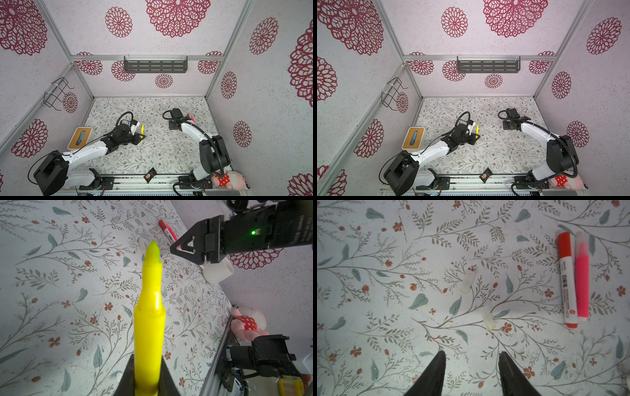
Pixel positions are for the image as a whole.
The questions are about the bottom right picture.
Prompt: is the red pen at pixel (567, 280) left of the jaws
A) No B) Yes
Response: A) No

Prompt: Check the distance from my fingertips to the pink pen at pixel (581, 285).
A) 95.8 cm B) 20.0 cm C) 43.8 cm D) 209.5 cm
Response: B) 20.0 cm

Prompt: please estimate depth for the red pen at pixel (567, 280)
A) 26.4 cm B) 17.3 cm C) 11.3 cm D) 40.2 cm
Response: B) 17.3 cm

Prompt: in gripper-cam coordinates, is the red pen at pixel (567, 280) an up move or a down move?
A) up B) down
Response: A) up

